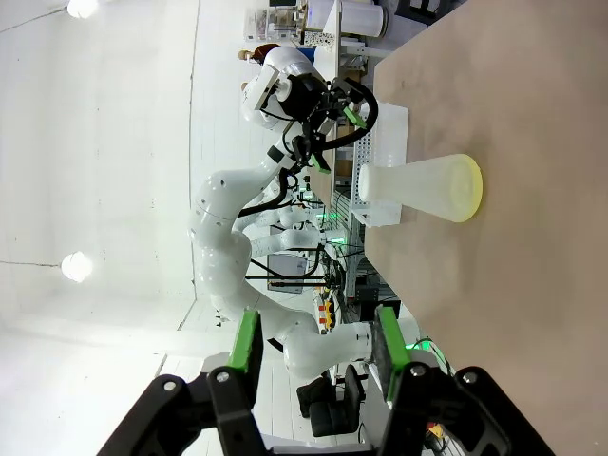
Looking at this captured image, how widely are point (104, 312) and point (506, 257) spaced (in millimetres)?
4223

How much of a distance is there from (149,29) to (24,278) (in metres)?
3.663

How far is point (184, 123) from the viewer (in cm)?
375.4

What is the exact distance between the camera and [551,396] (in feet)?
0.897

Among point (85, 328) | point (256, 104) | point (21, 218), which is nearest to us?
point (256, 104)

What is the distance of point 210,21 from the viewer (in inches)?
137.77

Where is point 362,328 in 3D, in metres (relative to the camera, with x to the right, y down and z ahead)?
(0.159, 0.271, 0.937)

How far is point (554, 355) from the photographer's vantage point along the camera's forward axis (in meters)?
0.284

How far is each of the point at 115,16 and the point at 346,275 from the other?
411.6 cm

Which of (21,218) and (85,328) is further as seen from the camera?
(21,218)

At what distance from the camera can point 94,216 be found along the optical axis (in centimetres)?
376.0

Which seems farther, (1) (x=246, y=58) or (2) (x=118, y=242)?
(2) (x=118, y=242)

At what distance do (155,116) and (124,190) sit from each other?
970mm

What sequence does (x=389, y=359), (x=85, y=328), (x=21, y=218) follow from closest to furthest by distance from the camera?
(x=389, y=359) → (x=85, y=328) → (x=21, y=218)

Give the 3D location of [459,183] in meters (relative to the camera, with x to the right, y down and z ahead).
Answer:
(0.230, -0.073, 0.478)

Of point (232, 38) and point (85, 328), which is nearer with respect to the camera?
point (85, 328)

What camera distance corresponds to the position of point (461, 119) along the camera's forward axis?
0.496 meters

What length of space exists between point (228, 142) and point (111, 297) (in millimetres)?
2493

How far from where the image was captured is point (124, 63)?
3403 mm

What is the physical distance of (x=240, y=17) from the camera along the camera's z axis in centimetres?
356.1

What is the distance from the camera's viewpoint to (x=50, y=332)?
294.4 centimetres

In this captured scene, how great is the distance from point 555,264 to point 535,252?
0.038 meters

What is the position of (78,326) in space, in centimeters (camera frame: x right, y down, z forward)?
(-255.0, 105.3, 316.1)
